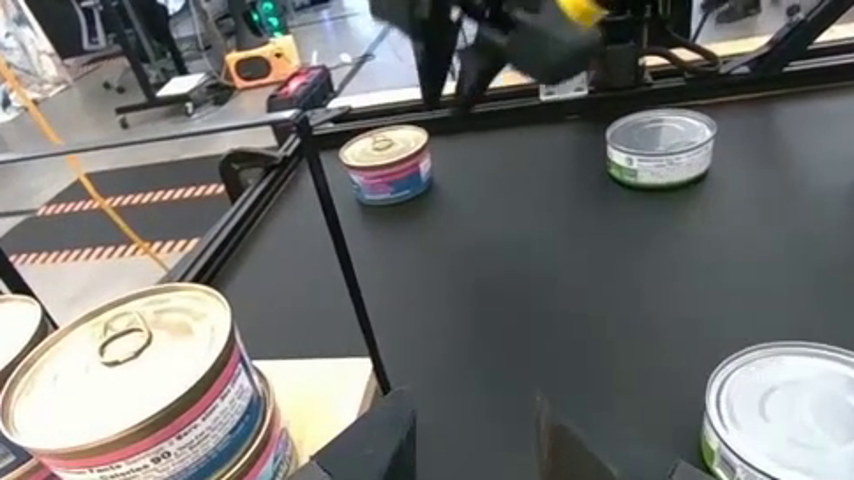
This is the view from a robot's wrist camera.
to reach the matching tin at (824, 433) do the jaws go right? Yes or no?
Yes
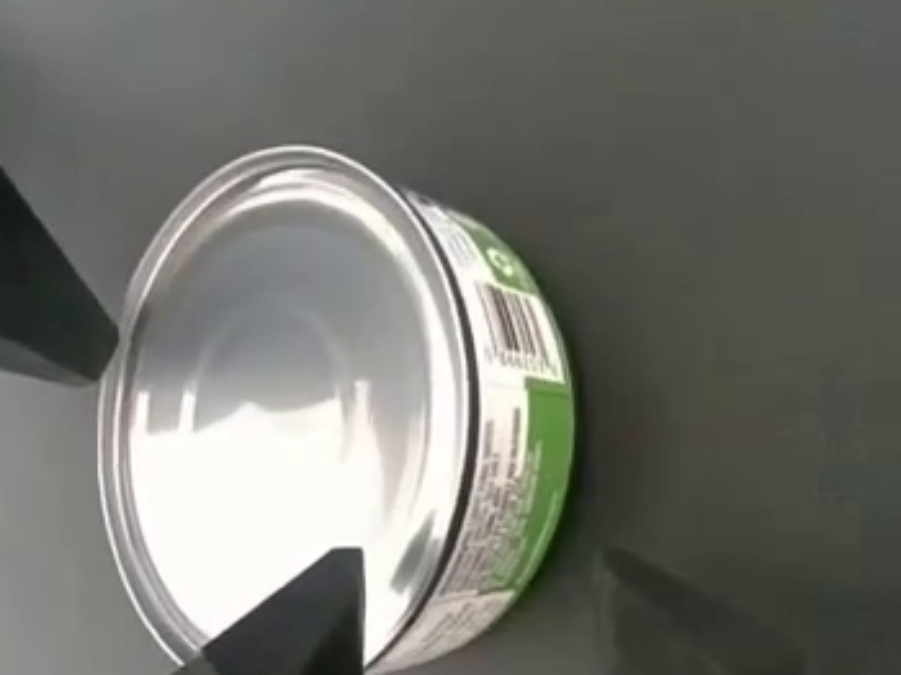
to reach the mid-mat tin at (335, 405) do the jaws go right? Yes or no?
No
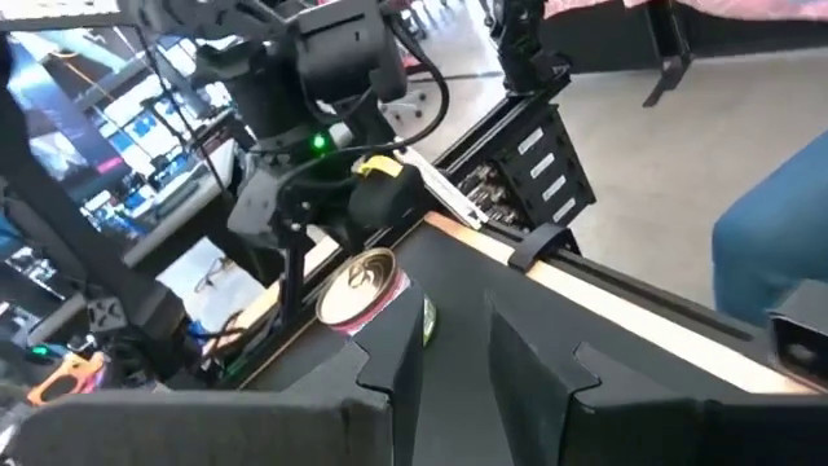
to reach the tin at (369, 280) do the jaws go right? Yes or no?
No
